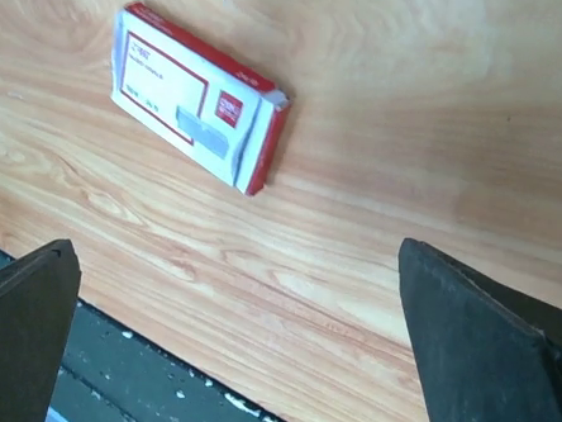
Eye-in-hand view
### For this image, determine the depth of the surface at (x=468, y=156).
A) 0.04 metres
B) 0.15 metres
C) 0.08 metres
B

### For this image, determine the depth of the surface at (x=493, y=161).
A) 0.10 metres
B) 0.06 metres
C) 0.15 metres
C

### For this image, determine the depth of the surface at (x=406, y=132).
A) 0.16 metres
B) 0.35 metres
A

